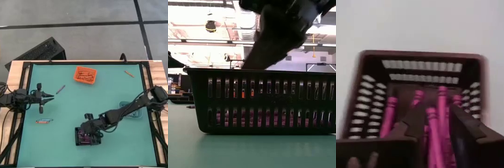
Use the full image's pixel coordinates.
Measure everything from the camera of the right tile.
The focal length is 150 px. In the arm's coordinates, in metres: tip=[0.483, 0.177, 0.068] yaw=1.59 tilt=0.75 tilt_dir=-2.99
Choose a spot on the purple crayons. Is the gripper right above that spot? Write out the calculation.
Purple crayons: pixel (433, 126)
Spot straight below the gripper: (440, 121)
Gap right in the picture ≈ -0.007 m
Gap up in the picture ≈ -0.005 m
Picture right, in the arm's axes = (cos(yaw), sin(yaw)) = (cos(1.59), sin(1.59)) = (-0.019, 1.000)
Picture up, in the arm's axes = (-sin(yaw), cos(yaw)) = (-1.000, -0.019)
Move = gap right · picture right + gap up · picture up = -0.007 · (-0.019, 1.000) + (-0.005) · (-1.000, -0.019) = (0.005, -0.007) m
Goal = tip + move = (0.483, 0.177) + (0.005, -0.007) = (0.488, 0.170) m
Length of the move = √(0.005² + (-0.007)²) = 0.009 m
Lined up (within 0.02 m)? 0.009 < 0.02, so yes
